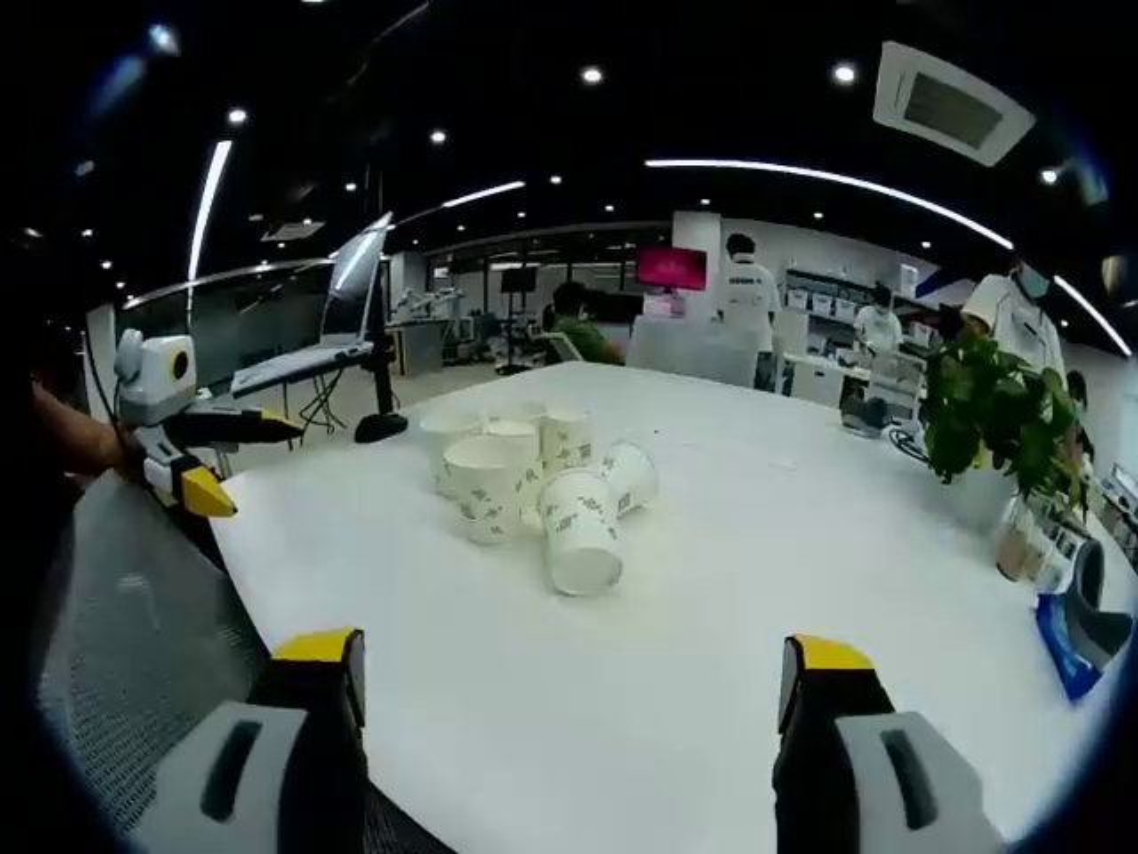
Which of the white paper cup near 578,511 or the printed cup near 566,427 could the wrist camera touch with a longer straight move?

the printed cup

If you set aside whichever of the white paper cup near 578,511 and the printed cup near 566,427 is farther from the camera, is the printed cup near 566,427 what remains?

no

